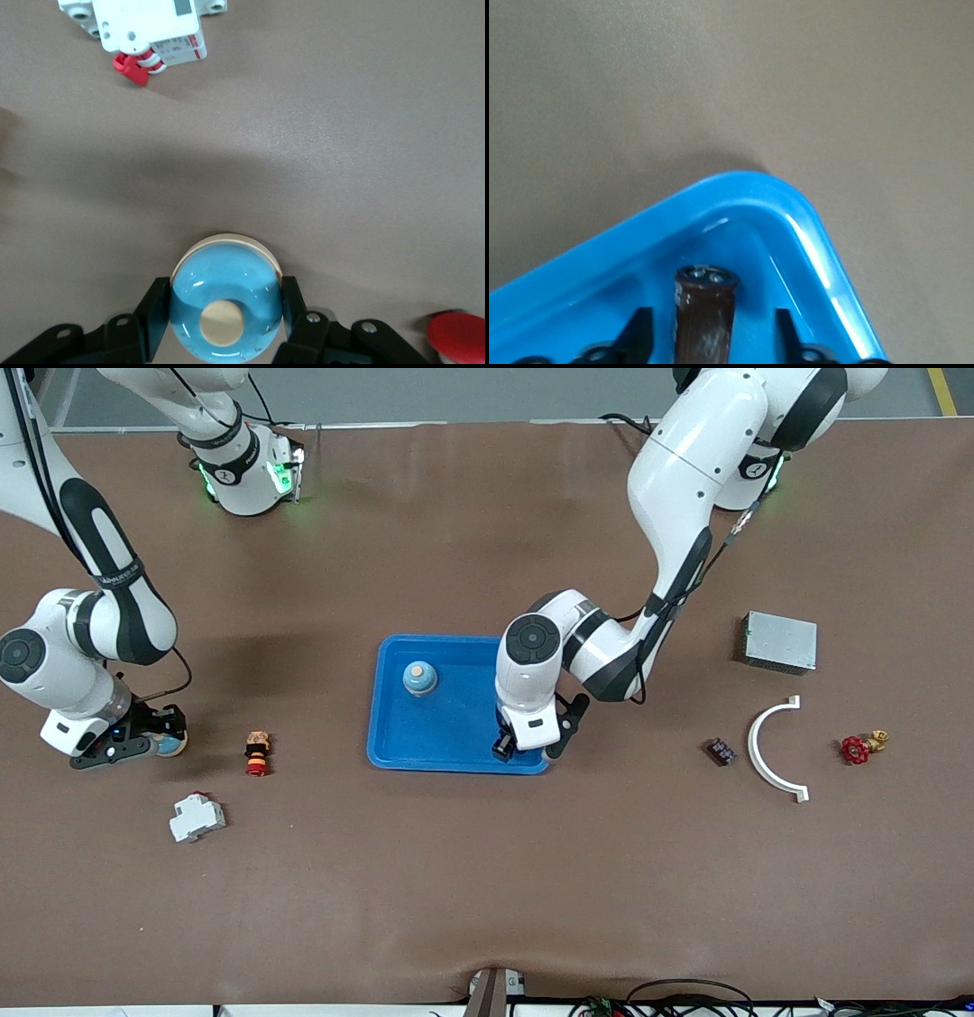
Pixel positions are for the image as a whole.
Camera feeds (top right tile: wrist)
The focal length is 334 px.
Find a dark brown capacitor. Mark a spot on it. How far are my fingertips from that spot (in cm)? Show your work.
Where the fingertips would meet: at (713, 335), depth ≈ 16.4 cm
Dark brown capacitor: at (701, 339), depth ≈ 13.8 cm
Forward = object depth - fingertip depth = 13.8 - 16.4 = -2.6 cm
Right of the fingertips ≈ -0.3 cm
Down from the fingertips ≈ -0.8 cm
Total distance = sqrt(forward^2 + right^2 + down^2) = sqrt((-2.6)^2 + (-0.3)^2 + (-0.8)^2) = 2.7 cm
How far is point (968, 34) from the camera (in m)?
0.16
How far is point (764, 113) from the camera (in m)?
0.16
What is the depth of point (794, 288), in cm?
16.0
